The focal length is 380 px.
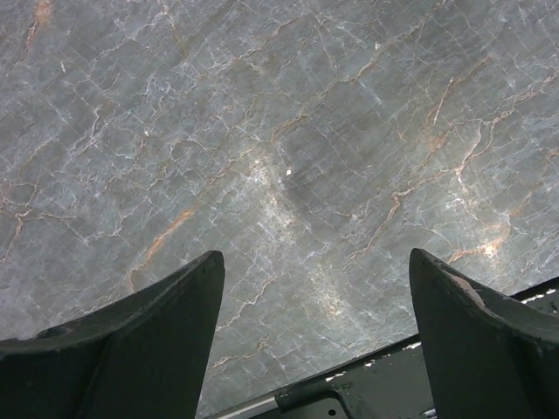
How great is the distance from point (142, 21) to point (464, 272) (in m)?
0.294

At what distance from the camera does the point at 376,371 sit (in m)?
0.302

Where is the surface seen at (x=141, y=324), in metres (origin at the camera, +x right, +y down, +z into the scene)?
(-0.029, 0.024, 0.083)

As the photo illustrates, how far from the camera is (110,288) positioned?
31.6 centimetres

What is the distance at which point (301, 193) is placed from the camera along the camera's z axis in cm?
27.9

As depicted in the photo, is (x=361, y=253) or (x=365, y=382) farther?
(x=365, y=382)

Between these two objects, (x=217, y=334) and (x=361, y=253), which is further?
(x=217, y=334)

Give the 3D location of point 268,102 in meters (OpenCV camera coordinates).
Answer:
(-0.007, -0.075, 0.268)

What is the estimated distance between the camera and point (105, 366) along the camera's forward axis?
70 mm

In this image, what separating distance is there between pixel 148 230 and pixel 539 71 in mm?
304

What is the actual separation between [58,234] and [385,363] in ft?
0.915

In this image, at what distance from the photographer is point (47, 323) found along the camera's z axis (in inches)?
13.01

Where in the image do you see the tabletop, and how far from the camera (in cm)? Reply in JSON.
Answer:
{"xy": [293, 131], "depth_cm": 27.0}

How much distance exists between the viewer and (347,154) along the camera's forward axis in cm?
26.9

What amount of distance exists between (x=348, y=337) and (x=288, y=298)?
2.29 inches

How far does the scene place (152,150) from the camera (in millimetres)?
287

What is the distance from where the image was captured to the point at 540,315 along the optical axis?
0.077 metres
